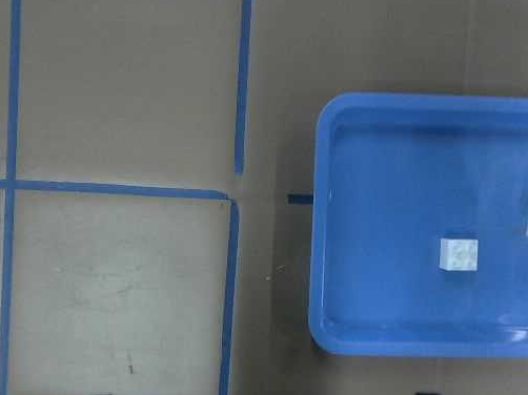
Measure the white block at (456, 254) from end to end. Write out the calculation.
True size ≈ 3.7 cm
Endpoints: (440, 254), (476, 255)
Size in the image = √((476 − 440)² + (255 − 254)²) = 36 px
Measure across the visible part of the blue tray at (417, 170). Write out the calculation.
True size ≈ 26.9 cm
Endpoints: (435, 355), (440, 96)
Size in the image = √((440 − 435)² + (355 − 96)²) = 259 px
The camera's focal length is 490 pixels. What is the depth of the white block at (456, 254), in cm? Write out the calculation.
Depth = focal length × true size / size in the image = 490 × 3.7 / 36 = 50.4 cm
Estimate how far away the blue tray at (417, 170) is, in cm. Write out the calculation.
Depth = focal length × true size / size in the image = 490 × 26.9 / 259 = 50.9 cm
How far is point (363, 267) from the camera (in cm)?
53.8
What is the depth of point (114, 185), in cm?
52.9
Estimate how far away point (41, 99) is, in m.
0.523
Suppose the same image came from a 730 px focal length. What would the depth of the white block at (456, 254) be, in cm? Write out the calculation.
Depth = focal length × true size / size in the image = 730 × 3.7 / 36 = 75.0 cm
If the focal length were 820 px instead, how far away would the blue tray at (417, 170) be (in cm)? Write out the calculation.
Depth = focal length × true size / size in the image = 820 × 26.9 / 259 = 85.2 cm
